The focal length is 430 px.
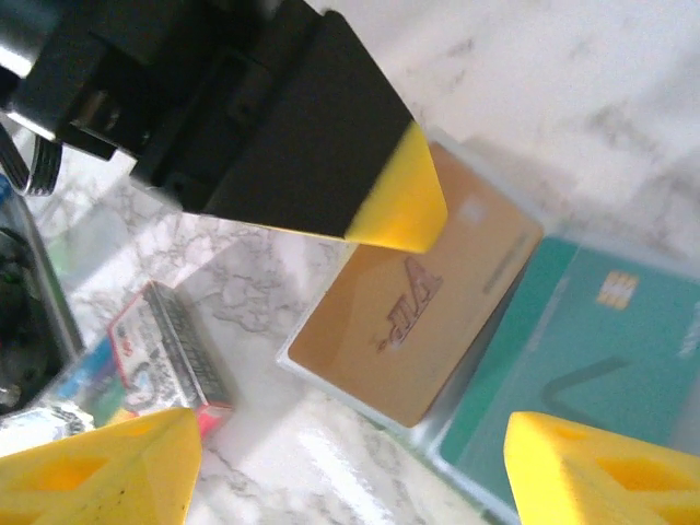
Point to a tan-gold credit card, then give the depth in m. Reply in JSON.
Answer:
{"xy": [421, 296], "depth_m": 0.146}

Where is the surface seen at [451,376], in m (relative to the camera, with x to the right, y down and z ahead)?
(0.036, 0.039, 0.152)

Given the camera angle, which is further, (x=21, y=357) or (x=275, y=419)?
(x=21, y=357)

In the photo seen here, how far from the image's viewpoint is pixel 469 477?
0.453ft

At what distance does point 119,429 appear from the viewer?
79mm

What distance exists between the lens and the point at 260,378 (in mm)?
203

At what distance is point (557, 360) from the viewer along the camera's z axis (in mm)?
135

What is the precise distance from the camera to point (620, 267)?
0.136 m

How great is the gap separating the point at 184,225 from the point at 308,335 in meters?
0.171

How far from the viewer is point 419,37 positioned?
0.239 metres

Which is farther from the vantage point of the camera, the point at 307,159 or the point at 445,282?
the point at 445,282

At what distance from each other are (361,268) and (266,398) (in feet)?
0.304

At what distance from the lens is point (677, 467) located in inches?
2.59

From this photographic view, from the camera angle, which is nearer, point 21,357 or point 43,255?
point 21,357

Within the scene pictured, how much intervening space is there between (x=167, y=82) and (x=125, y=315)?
183mm

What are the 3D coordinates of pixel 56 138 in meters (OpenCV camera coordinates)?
(-0.060, -0.026, 0.087)

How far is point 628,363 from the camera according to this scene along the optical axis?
125 mm

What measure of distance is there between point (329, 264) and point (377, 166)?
0.103m
